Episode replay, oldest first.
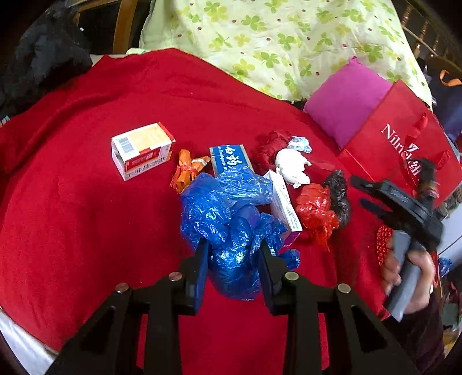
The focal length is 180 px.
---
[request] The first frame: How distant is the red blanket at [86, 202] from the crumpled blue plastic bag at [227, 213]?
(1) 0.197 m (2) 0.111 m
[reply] (1)
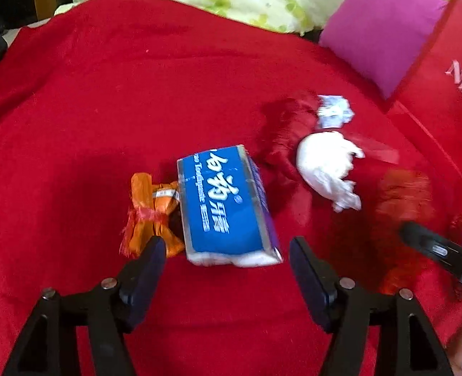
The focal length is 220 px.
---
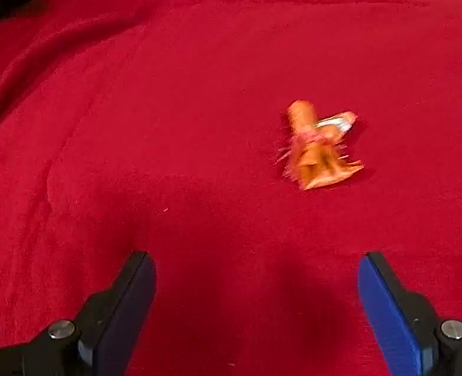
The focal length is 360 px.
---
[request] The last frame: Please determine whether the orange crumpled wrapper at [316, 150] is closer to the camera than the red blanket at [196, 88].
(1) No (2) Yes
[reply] (2)
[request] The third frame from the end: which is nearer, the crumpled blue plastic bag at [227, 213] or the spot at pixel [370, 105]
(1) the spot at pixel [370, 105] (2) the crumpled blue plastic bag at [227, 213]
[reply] (2)
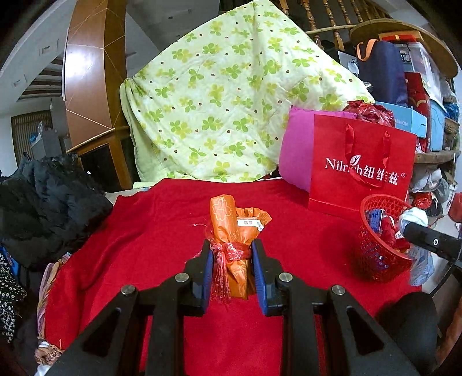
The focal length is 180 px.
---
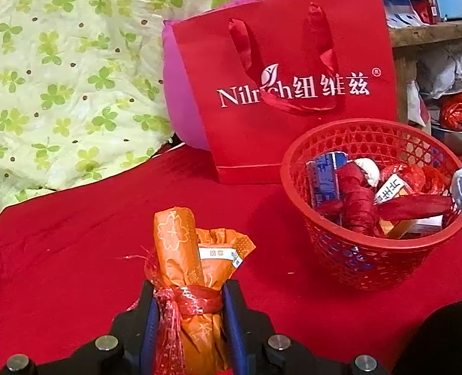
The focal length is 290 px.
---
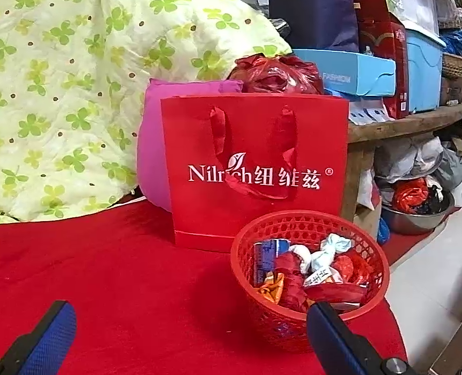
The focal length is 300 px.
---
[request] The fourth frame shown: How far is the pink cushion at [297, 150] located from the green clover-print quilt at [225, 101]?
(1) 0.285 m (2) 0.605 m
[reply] (2)
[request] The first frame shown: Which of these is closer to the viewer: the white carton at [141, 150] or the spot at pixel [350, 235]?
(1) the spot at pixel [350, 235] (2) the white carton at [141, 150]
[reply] (2)
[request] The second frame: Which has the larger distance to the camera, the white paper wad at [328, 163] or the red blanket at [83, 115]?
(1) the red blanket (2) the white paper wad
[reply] (1)
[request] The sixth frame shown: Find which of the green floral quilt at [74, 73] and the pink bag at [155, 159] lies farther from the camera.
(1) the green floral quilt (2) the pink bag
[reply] (1)
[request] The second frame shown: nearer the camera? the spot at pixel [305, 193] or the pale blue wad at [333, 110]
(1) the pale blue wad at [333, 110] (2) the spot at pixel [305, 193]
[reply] (2)
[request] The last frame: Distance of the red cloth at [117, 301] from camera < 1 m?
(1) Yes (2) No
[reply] (1)
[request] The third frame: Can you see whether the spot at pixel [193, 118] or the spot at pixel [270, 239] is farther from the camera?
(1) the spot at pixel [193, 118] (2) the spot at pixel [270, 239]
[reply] (1)
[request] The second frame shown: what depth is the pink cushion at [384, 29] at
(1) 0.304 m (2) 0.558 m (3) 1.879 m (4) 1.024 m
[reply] (1)
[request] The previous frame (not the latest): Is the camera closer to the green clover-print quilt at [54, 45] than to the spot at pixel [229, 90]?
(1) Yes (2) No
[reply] (2)
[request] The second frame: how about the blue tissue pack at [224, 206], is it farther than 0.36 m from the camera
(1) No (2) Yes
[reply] (1)
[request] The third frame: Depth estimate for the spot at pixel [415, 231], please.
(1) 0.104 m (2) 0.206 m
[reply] (2)
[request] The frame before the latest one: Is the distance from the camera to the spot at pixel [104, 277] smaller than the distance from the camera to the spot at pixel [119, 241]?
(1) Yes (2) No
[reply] (1)
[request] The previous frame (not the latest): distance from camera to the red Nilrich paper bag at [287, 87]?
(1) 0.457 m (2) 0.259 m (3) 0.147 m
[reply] (1)
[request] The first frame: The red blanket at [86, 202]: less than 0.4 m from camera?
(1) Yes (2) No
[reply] (1)
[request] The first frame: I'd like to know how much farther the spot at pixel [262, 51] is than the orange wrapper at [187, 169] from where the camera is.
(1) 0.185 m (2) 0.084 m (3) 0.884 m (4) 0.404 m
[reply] (4)
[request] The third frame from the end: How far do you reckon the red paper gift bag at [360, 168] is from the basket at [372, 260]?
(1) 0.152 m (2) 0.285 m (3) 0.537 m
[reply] (2)
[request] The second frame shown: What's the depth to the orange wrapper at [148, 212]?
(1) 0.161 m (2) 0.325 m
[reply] (1)
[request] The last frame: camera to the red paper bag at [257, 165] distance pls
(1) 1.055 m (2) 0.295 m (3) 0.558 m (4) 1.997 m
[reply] (3)
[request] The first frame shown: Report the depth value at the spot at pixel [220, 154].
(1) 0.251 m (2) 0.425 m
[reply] (1)
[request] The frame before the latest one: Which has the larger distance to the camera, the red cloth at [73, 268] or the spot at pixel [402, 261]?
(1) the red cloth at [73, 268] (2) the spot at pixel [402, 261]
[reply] (1)
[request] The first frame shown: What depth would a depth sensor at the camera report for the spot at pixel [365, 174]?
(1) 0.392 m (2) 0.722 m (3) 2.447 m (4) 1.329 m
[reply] (1)
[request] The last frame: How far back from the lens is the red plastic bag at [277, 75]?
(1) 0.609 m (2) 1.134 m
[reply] (1)
